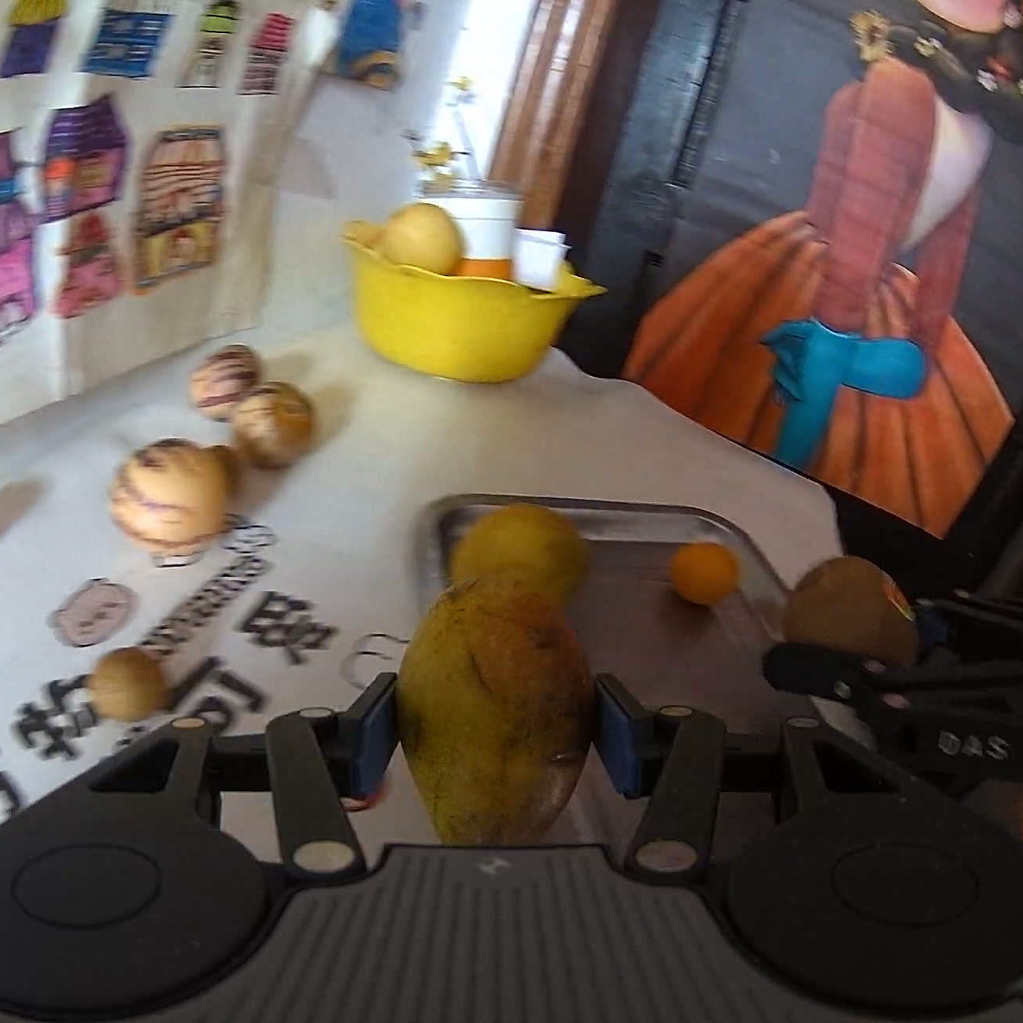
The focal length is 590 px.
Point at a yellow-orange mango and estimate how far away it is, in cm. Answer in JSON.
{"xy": [494, 709], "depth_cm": 11.7}
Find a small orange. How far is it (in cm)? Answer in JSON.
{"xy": [704, 573], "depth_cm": 28.2}
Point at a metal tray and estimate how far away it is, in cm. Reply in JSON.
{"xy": [648, 654], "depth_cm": 26.0}
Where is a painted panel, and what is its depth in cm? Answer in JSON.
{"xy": [884, 315], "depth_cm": 61.0}
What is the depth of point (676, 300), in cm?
69.6
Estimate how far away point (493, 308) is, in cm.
38.4
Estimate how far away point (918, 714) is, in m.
0.127
